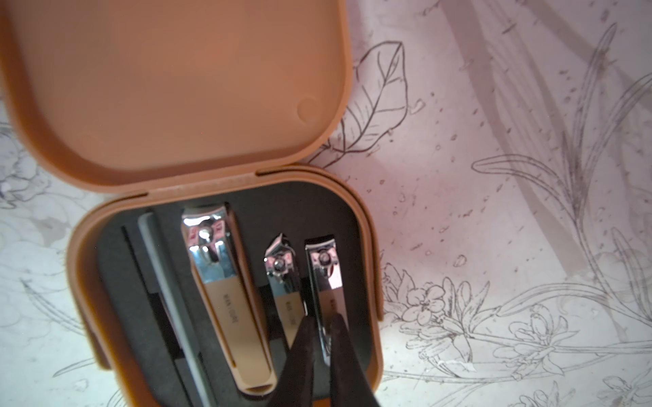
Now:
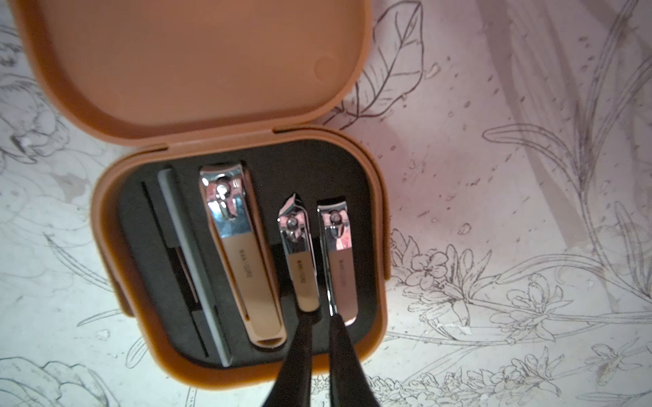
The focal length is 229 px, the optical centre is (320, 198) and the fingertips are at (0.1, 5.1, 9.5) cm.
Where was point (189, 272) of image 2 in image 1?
[172, 318]
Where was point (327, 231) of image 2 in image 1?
[316, 271]
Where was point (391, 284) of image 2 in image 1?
[387, 321]
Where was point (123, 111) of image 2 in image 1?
[104, 157]
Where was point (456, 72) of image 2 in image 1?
[441, 106]
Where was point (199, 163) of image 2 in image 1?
[181, 206]
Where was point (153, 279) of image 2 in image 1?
[133, 327]
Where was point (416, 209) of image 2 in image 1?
[409, 242]
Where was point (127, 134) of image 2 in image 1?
[106, 180]
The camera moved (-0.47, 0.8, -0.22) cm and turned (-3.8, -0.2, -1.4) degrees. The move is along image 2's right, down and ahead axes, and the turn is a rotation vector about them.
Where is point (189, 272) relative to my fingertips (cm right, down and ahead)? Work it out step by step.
Match in image 1: (172, 318)
Lens distortion: small, but non-square pixels can throw off triangulation
Depth ≈ 9.5 cm
Right of the camera ≈ -5.4 cm
Down from the camera ≈ 2.9 cm
From the fingertips = (right, down, depth) - fingertips = (-5.4, 2.9, 9.5) - (0.1, 5.1, 9.5) = (-5.5, -2.2, 0.0) cm
If I closed now, would that point be between the fingertips? no
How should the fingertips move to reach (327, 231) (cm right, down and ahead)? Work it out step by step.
Match in image 1: (316, 271)
Lens distortion: small, but non-square pixels can throw off triangulation
Depth ≈ 9.2 cm
Right of the camera = (x - centre x) × depth / focal length = (327 - 320) × 9.2 / 229 = 0.3 cm
Down from the camera = (y - centre y) × depth / focal length = (231 - 198) × 9.2 / 229 = 1.3 cm
From the fingertips = (right, down, depth) - fingertips = (0.3, 1.3, 9.2) - (0.1, 5.1, 9.5) = (0.2, -3.8, -0.3) cm
If I closed now, would that point be between the fingertips? no
